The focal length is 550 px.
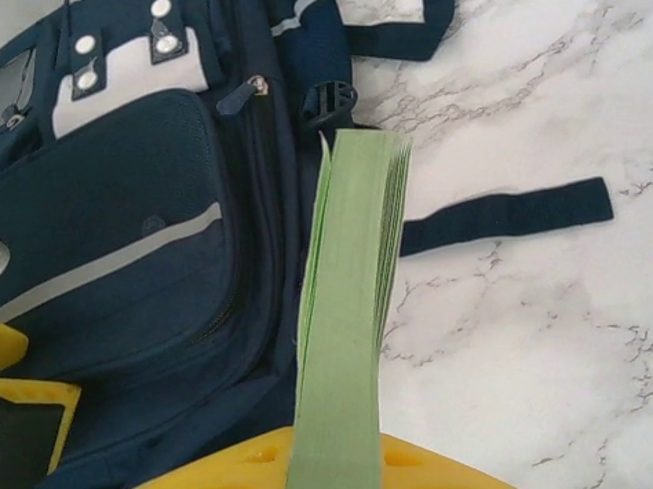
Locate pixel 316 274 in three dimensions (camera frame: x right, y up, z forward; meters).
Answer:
(-0.001, -0.004, 0.078)

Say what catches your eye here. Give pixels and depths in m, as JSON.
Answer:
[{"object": "green notepad", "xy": [350, 316], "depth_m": 0.073}]

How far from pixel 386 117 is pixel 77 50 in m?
0.22

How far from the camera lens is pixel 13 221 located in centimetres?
32.4

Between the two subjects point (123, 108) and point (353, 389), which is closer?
point (353, 389)

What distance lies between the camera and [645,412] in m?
0.23

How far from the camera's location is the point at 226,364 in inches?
10.34

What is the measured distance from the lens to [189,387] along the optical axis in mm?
263

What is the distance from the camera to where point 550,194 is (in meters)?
0.29

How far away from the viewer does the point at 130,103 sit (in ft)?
1.06

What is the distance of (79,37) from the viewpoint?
1.299ft

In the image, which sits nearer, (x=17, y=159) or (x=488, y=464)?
(x=488, y=464)

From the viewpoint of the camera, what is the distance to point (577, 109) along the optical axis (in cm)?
30.2

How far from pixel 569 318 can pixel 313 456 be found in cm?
22.9

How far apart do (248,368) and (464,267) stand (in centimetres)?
12.5

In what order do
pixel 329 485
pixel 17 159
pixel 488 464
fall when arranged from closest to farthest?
1. pixel 329 485
2. pixel 488 464
3. pixel 17 159

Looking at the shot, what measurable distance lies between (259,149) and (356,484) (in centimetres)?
25.6

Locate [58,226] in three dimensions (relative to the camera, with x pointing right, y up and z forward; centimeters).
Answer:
(-15.3, 1.0, 31.0)
